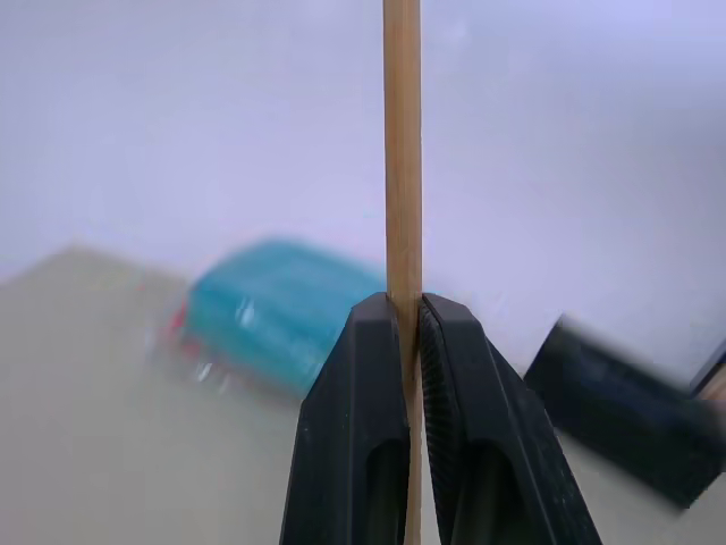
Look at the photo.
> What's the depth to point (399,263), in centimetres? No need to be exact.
Depth: 9cm.
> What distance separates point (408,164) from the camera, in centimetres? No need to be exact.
About 9cm.
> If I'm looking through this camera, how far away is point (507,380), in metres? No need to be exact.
The depth is 0.07m.
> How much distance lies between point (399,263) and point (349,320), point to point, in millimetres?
Approximately 22mm.
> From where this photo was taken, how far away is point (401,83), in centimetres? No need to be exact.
9cm from the camera.
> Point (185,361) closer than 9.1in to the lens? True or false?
false
